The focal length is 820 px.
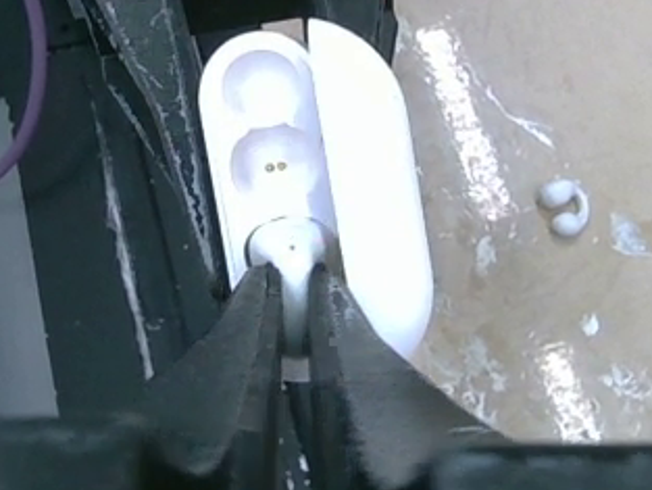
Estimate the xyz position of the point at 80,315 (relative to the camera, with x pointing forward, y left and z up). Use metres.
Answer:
(0.413, 0.124, -0.035)

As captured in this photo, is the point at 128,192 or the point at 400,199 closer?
the point at 400,199

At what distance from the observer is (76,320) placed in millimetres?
412

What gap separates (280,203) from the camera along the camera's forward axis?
0.489 ft

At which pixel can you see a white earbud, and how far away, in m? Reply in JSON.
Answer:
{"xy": [284, 242], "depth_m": 0.145}

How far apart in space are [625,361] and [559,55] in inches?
6.31

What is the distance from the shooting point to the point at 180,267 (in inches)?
16.33

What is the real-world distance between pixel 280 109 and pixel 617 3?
34.3cm

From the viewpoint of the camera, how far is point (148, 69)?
0.493 ft

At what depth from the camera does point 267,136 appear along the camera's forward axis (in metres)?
0.150

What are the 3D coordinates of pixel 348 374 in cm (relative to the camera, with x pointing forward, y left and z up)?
(9.3, -0.2, -1.4)

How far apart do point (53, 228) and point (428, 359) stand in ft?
0.668

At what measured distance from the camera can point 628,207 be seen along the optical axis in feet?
1.333

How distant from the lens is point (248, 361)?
0.097m

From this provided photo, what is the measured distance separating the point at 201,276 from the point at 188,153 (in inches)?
10.38

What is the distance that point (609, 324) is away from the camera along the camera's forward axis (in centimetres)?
39.4

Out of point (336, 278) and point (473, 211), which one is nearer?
point (336, 278)

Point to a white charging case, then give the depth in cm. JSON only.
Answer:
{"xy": [350, 161], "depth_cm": 13.6}

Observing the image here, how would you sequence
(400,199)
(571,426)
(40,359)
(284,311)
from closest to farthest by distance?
(284,311) → (400,199) → (571,426) → (40,359)
